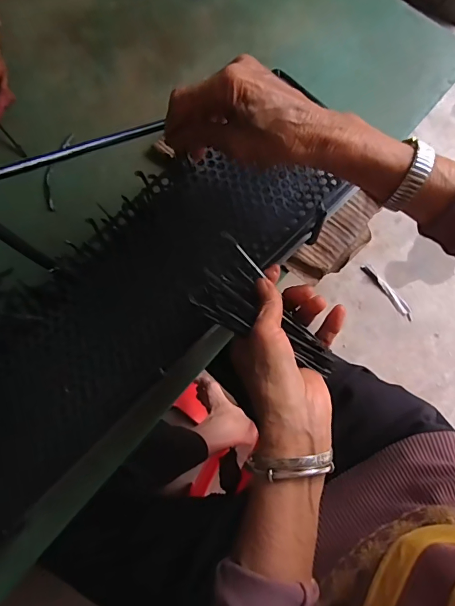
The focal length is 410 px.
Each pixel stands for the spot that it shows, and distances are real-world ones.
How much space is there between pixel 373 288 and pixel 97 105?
805mm

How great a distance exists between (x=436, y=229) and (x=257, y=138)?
162 millimetres

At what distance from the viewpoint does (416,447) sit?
42.1cm

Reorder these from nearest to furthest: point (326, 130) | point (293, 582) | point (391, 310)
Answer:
point (293, 582), point (326, 130), point (391, 310)

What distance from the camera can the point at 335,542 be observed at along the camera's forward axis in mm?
371

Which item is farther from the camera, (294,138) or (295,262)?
(295,262)

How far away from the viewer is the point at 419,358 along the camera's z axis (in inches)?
41.64

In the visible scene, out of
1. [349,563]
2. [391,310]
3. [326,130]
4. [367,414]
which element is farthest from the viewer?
[391,310]

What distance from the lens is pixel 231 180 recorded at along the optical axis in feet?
1.354

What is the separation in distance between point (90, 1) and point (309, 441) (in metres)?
0.616

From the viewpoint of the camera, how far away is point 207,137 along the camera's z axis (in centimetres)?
33.2

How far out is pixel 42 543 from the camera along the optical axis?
0.441 m

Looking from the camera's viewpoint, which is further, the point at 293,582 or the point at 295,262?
the point at 295,262

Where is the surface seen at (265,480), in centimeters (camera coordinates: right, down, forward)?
(2.6, 11.9, 27.5)

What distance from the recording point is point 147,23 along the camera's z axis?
1.775 feet

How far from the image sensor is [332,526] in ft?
1.262

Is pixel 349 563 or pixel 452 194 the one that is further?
pixel 349 563

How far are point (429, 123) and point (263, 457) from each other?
124.4cm

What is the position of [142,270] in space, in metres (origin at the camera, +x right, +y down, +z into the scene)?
(-0.083, -0.032, 0.404)

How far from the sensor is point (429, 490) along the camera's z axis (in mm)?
375

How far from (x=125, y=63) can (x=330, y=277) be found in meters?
0.722

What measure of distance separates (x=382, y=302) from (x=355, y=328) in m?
0.099

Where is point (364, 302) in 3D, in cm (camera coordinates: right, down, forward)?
(36.0, -0.1, 107.7)
